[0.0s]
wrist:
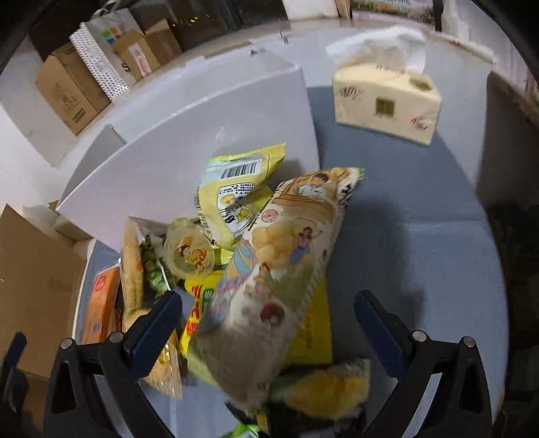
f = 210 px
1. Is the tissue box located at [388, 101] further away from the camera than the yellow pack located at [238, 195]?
yes
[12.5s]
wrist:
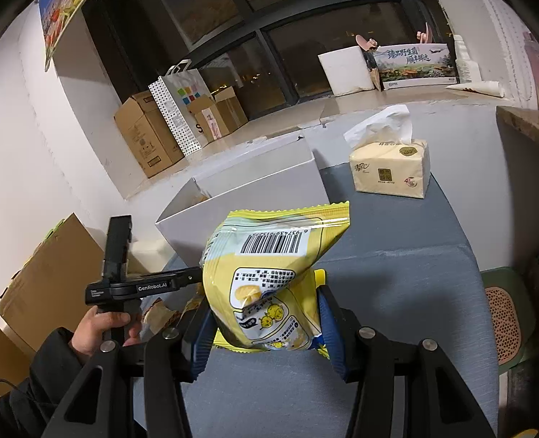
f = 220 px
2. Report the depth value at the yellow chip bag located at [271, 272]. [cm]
roughly 7.9 cm
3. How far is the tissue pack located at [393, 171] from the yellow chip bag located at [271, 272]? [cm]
roughly 31.9 cm
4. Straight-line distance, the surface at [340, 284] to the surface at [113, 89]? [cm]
roughly 131.5 cm
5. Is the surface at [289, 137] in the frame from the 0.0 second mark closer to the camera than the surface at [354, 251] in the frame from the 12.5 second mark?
yes
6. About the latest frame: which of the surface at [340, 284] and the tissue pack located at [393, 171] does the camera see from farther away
the tissue pack located at [393, 171]
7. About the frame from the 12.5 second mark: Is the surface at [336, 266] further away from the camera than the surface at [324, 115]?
no
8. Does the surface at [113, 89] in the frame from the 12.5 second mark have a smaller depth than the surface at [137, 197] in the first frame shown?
no
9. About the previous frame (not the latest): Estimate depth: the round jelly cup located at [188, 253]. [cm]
roughly 16.7 cm
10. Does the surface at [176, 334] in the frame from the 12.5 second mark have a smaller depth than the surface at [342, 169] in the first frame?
yes
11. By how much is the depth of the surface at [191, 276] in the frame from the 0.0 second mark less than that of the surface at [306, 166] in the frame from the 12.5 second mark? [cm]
12.2 cm
